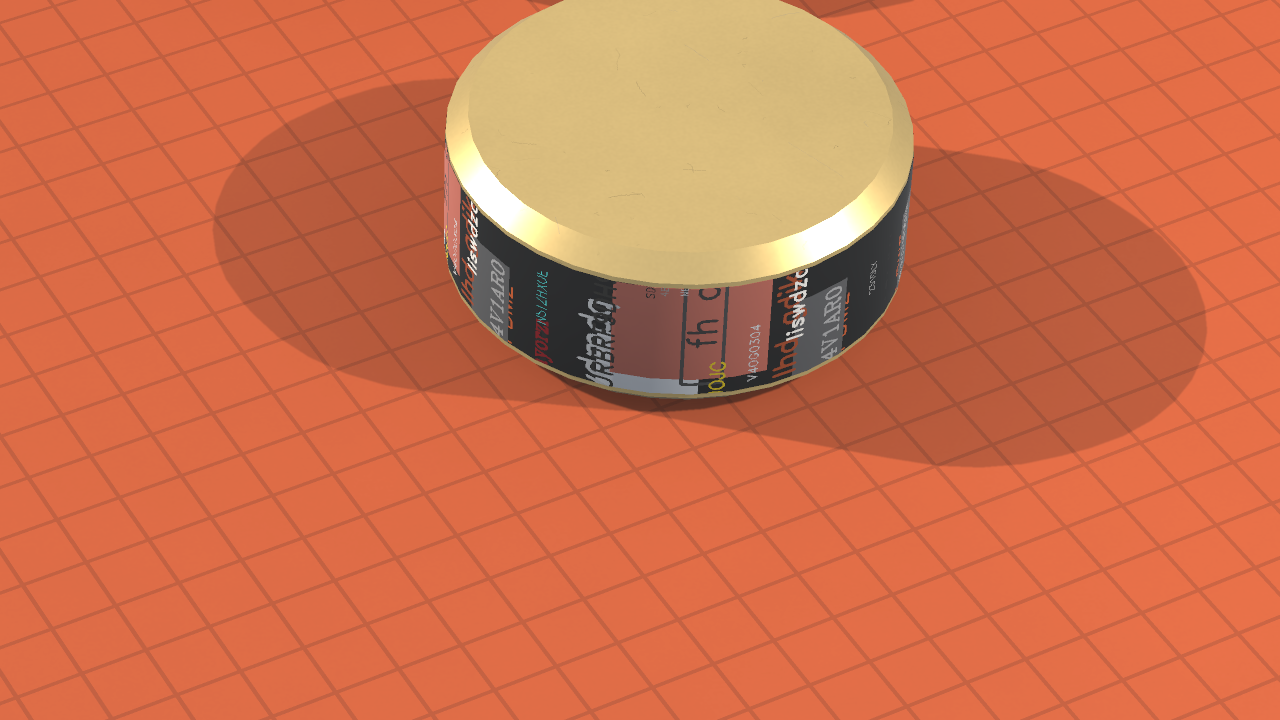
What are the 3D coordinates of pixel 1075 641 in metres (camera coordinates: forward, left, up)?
(0.849, -0.075, -0.048)

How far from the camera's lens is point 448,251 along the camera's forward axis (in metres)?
0.906

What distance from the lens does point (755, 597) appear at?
33.64 inches

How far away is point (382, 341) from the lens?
0.900 metres

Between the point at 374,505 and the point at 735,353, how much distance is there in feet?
0.229

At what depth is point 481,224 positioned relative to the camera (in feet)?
2.895

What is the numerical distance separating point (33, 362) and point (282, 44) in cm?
10.1

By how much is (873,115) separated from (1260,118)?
0.097 m

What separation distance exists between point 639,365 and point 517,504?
34mm

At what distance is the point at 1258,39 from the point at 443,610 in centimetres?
22.5

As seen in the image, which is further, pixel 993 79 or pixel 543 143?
pixel 993 79

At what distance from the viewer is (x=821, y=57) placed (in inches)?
35.79

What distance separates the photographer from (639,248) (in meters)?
0.868

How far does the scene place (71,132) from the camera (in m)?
0.941

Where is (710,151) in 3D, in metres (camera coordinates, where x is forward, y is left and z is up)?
(0.888, -0.013, 0.037)

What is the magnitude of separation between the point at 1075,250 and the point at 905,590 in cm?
9.8

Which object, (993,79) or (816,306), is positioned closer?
(816,306)

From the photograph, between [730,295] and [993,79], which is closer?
[730,295]

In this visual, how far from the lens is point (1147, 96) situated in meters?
0.959

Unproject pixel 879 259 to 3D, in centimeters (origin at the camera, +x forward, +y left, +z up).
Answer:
(89.0, -4.3, 1.8)

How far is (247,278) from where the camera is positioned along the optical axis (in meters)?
0.911
